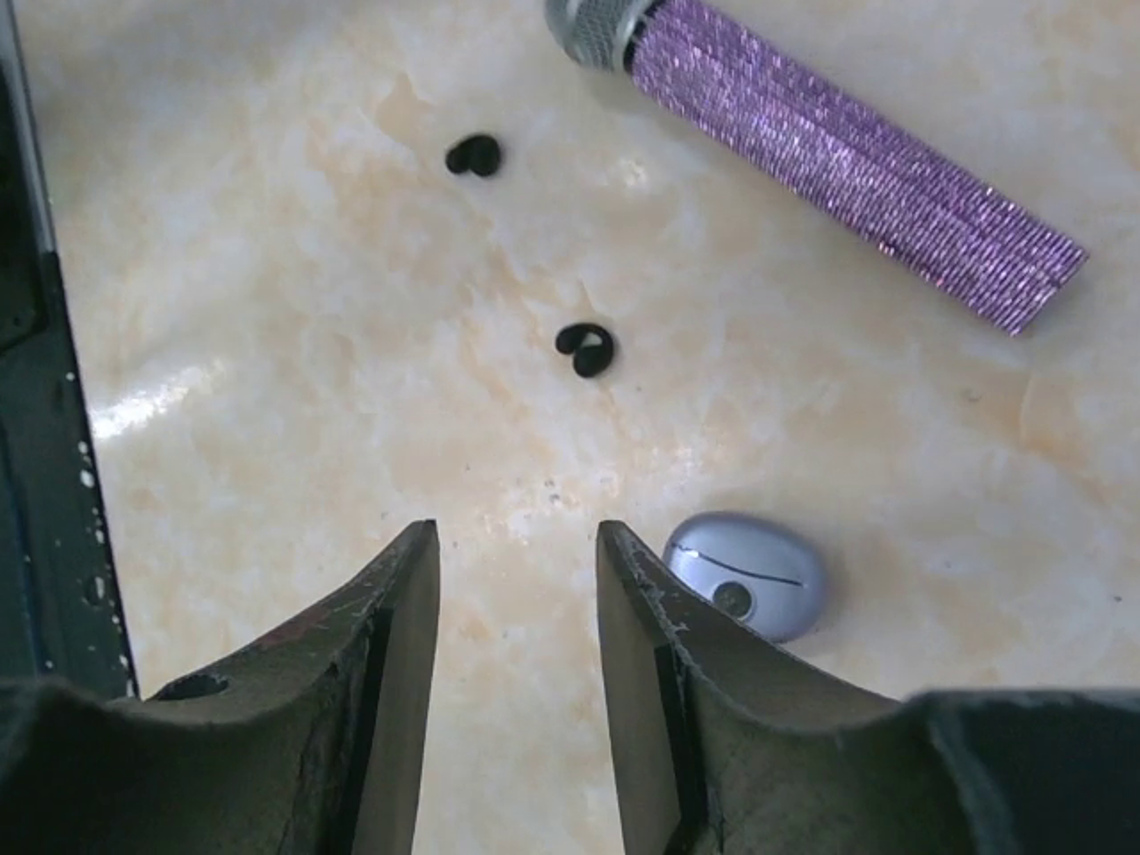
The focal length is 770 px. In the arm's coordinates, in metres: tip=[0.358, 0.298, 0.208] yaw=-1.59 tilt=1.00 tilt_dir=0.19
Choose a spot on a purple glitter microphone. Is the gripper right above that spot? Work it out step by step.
Purple glitter microphone: at (939, 221)
Spot straight below the gripper: (663, 524)
Error right in the picture: about 0.106 m
Error up in the picture: about 0.107 m
Picture right, in the arm's axes = (cos(yaw), sin(yaw)) = (cos(-1.59), sin(-1.59)) = (-0.019, -1.000)
Picture up, in the arm's axes = (-sin(yaw), cos(yaw)) = (1.000, -0.019)
Move = error right * picture right + error up * picture up = 0.106 * (-0.019, -1.000) + 0.107 * (1.000, -0.019) = (0.105, -0.108) m
Target = tip + move = (0.358, 0.298) + (0.105, -0.108) = (0.463, 0.190) m
Length of the move = sqrt(0.105^2 + (-0.108)^2) = 0.151 m
Lined up (within 0.02 m)? 0.151 >= 0.02, so no
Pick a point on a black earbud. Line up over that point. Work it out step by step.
Black earbud: at (583, 339)
Spot straight below the gripper: (663, 524)
Error right in the picture: about -0.035 m
Error up in the picture: about 0.082 m
Picture right, in the arm's axes = (cos(yaw), sin(yaw)) = (cos(-1.59), sin(-1.59)) = (-0.019, -1.000)
Picture up, in the arm's axes = (-sin(yaw), cos(yaw)) = (1.000, -0.019)
Move = error right * picture right + error up * picture up = -0.035 * (-0.019, -1.000) + 0.082 * (1.000, -0.019) = (0.083, 0.033) m
Target = tip + move = (0.358, 0.298) + (0.083, 0.033) = (0.441, 0.331) m
Length of the move = sqrt(0.083^2 + 0.033^2) = 0.089 m
Lined up before the move (within 0.02 m)? 0.089 >= 0.02, so no
